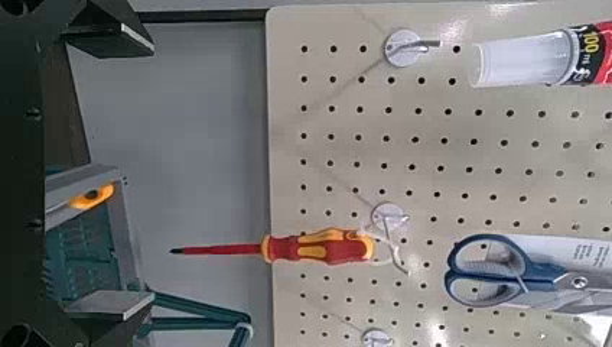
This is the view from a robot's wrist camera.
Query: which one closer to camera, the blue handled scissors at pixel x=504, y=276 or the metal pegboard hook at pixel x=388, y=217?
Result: Between the blue handled scissors at pixel x=504, y=276 and the metal pegboard hook at pixel x=388, y=217, the one more in the foreground is the blue handled scissors.
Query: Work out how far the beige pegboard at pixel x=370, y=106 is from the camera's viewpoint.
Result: Seen from the camera, the beige pegboard at pixel x=370, y=106 lies at a depth of 317mm.
